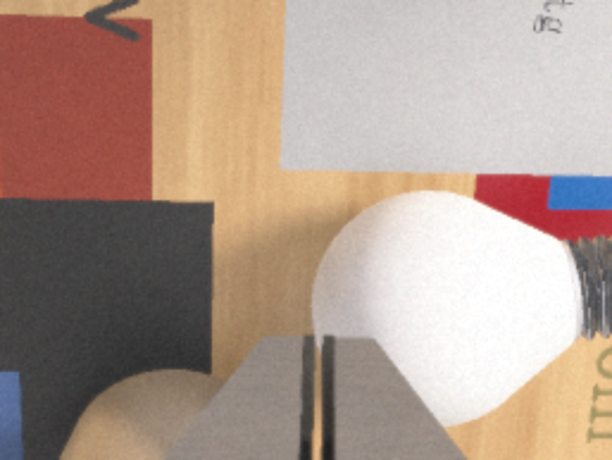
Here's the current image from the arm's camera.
Operator: Tell me if the bulb located at (484, 294) is beyond 55 centimeters from the camera.
Robot: no
Operator: The spot at pixel (129, 249) is how far from the camera, in cm?
Robot: 32.3
Operator: How far are the spot at pixel (129, 249) and the bulb located at (484, 294) from each other, in cm?
Robot: 9.9
Operator: i need the depth for the spot at pixel (244, 25)
Answer in cm.
Robot: 30.0
Operator: How far does the camera sit from the spot at pixel (27, 20), in cm?
Robot: 29.7
Operator: For this image, determine the depth of the spot at pixel (353, 72). Answer in cm.
Robot: 30.6
Operator: Depth estimate for the spot at pixel (296, 332), please. Answer in cm.
Robot: 33.5
